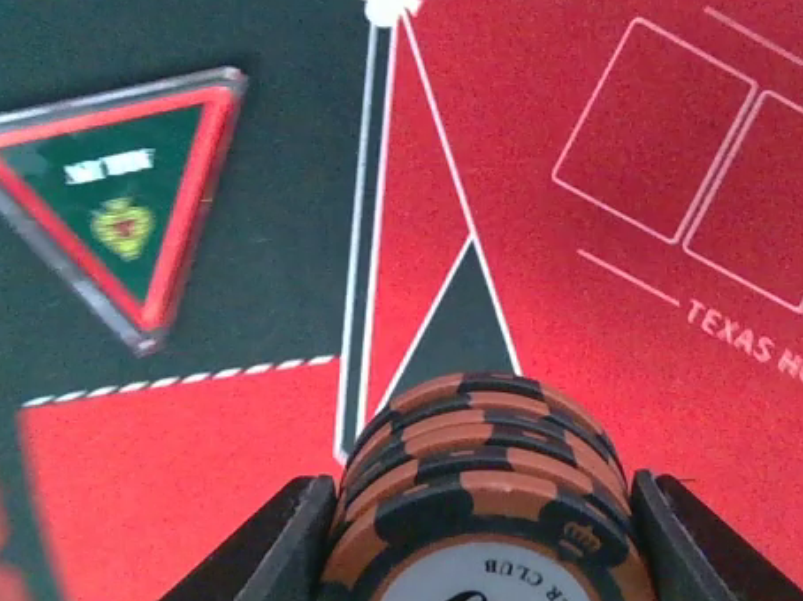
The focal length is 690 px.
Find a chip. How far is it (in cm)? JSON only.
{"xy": [483, 580], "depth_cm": 7.5}
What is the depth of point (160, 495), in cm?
16.9
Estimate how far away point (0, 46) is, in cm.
16.4
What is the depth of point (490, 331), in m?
0.171
